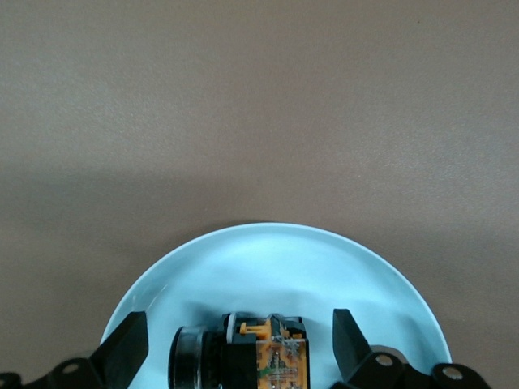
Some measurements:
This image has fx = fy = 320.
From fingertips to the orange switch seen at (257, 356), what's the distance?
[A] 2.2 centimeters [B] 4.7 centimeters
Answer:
A
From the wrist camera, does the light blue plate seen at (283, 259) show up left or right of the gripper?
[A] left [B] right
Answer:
B
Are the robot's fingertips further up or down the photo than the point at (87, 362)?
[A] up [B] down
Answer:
A
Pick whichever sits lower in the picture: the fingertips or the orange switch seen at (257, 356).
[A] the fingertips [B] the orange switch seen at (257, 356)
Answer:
B
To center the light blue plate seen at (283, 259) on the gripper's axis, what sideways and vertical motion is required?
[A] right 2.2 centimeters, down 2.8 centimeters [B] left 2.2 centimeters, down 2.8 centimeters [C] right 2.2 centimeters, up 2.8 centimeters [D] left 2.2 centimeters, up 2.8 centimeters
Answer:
C
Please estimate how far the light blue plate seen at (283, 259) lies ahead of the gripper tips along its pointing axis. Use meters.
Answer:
0.008 meters
